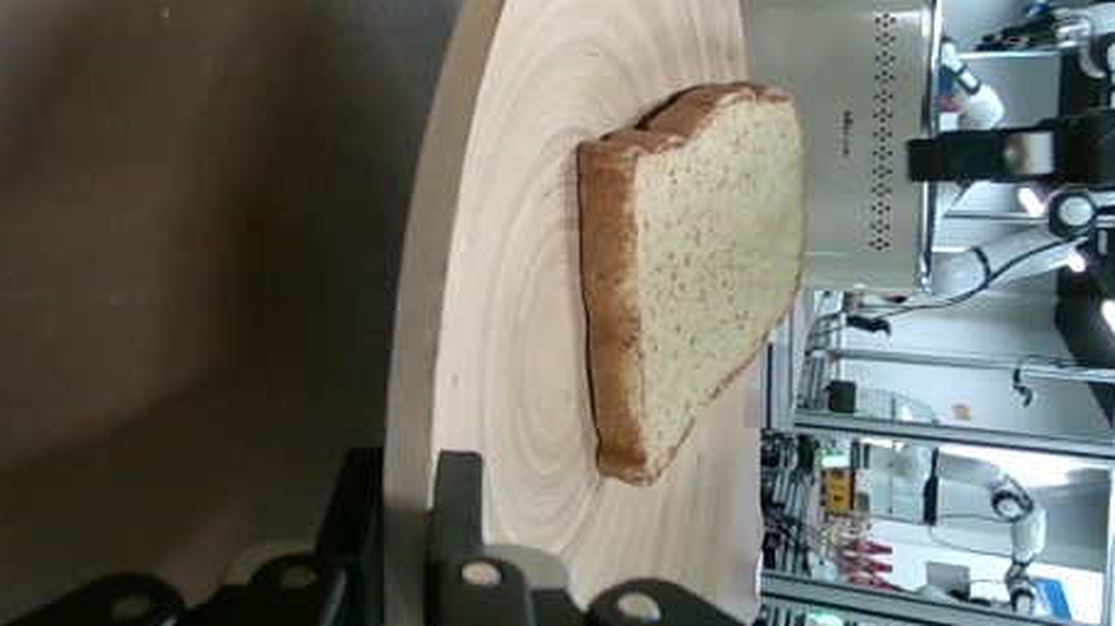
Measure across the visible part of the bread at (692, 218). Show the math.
Real span ≈ 10.1 cm
Edges: (687, 91), (700, 408)
Apparent span = √((700 − 687)² + (408 − 91)²) = 317 px
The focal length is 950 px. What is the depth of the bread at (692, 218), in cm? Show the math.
Distance = focal length × real span / apparent span = 950 × 10.1 / 317 = 30.3 cm
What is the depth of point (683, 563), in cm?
34.5
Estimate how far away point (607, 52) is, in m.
0.254
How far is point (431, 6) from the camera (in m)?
0.305
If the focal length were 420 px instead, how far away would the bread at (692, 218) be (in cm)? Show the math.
Distance = focal length × real span / apparent span = 420 × 10.1 / 317 = 13.4 cm
